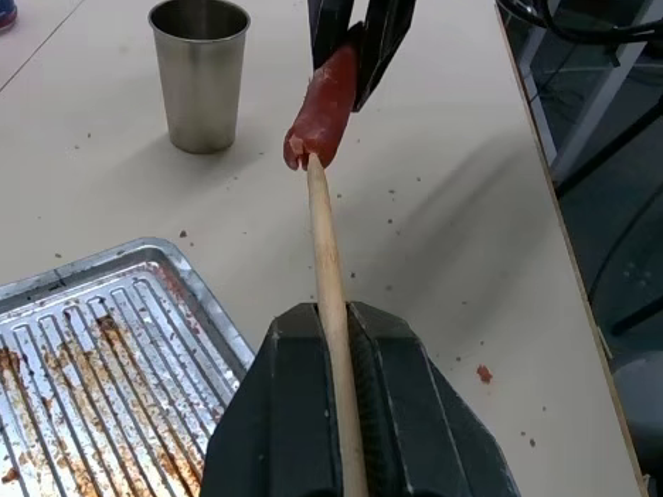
Estimate the camera's range to point <12, 169>. (Unit: meters) Round it. Answer in a sentence. I'd estimate 0.35m.
What distance is point <95, 269> from the camera at in meters? Round it. Answer in a sentence. Point <95, 269> sits about 0.28m away.
What's the range from the camera to point <604, 465> in meters? Round it. Tell me briefly. Roughly 0.26m from the viewpoint.
For this photo, is point <403, 394> or point <558, 414> closer to the camera? Tell me briefly. Should be point <403, 394>.
